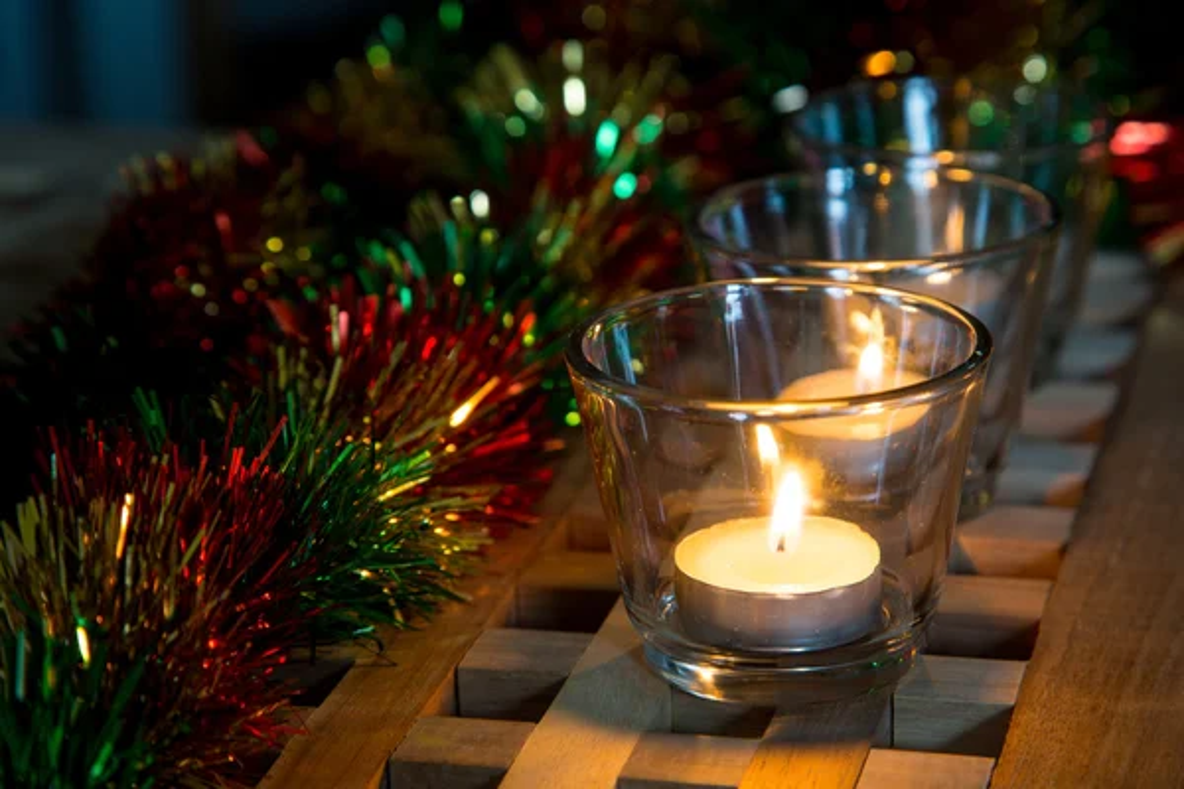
For my lab report, what is the width of the glass candle holder @ x=780, y=476? -> 8 cm.
What size is the glass rim @ x=782, y=407 along its longest edge? -> 8 cm.
What width must the gripper clear to close on the tea light candle @ x=778, y=578? -> 4 cm.
Estimate how far from the lens the glass rim @ x=782, y=407 is. -> 45 cm.
